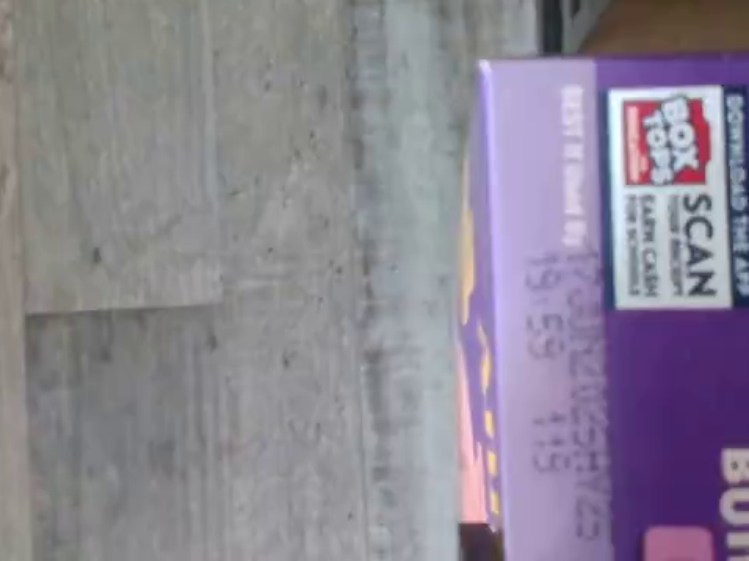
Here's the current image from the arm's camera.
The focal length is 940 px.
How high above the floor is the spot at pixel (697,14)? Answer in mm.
73mm
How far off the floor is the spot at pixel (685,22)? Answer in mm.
74mm
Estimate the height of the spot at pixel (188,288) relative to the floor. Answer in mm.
0mm
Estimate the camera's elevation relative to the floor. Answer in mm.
406mm
